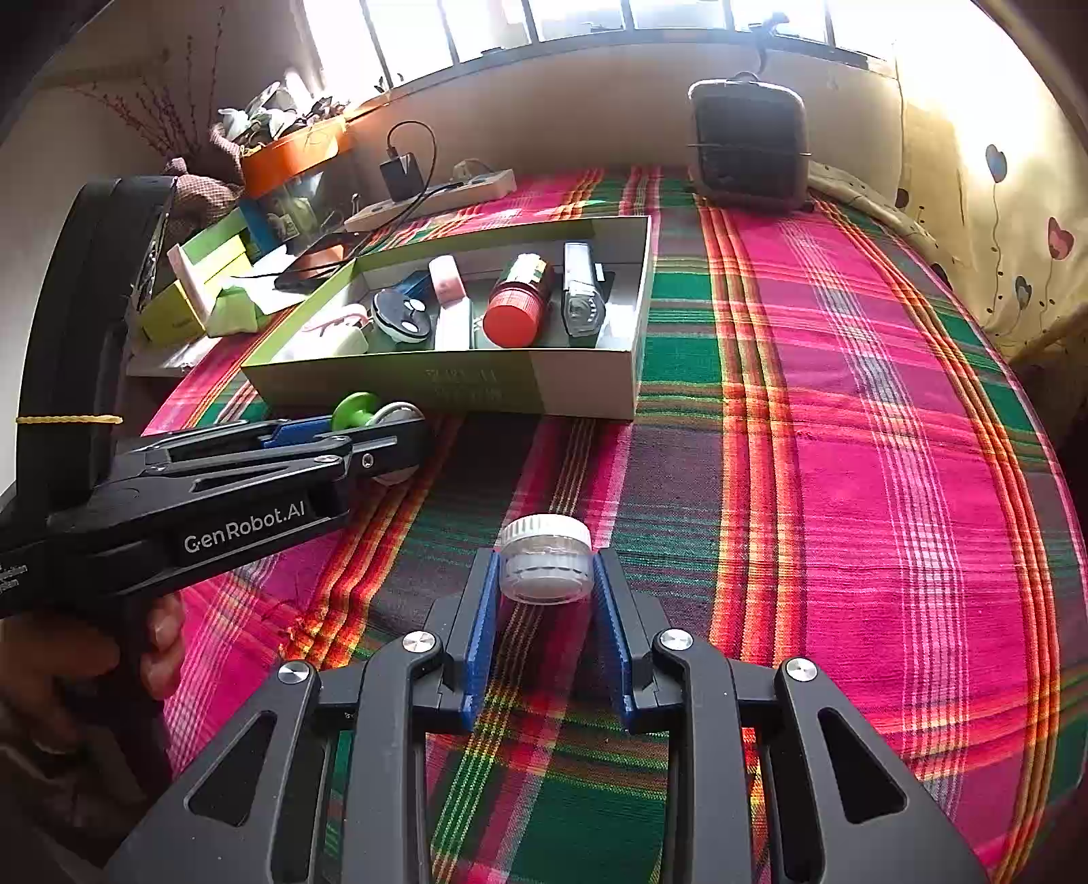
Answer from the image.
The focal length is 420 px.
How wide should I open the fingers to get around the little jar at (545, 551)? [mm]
Best guess: 26mm.
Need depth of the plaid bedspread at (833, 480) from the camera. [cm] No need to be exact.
13cm from the camera.
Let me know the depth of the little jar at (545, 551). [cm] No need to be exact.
It's roughly 11cm from the lens.
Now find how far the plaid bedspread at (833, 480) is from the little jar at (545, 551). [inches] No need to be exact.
That's roughly 4in.
